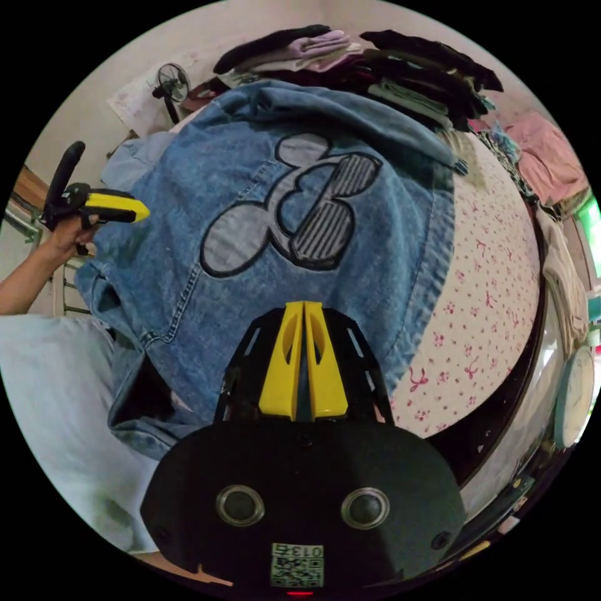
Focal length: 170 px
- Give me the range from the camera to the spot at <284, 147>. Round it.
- about 24 centimeters
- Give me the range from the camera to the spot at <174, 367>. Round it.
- about 18 centimeters
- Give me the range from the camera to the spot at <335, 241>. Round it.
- about 20 centimeters
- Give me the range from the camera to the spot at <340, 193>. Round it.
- about 21 centimeters
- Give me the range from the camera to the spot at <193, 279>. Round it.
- about 21 centimeters
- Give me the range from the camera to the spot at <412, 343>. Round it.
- about 18 centimeters
